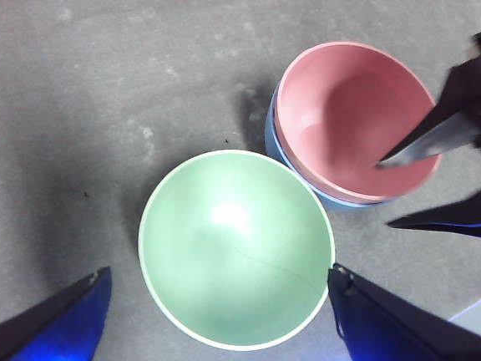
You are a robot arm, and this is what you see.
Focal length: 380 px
Query: Does the blue bowl @ column 273, row 145 lie left or right of the jaws?
A: left
B: right
Result: B
Query: Along the direction of approach, how far does the green bowl @ column 237, row 250 lie ahead of the tips?
A: 79 cm
B: 32 cm
C: 50 cm
D: 20 cm
Result: D
Query: How deep is the blue bowl @ column 273, row 145 relative to the fingertips, in the gripper's pointing direction?
A: 22 cm
B: 11 cm
Result: A
Query: Please say whether the green bowl @ column 237, row 250 lies to the right of the robot's hand.
A: Yes
B: No
Result: A
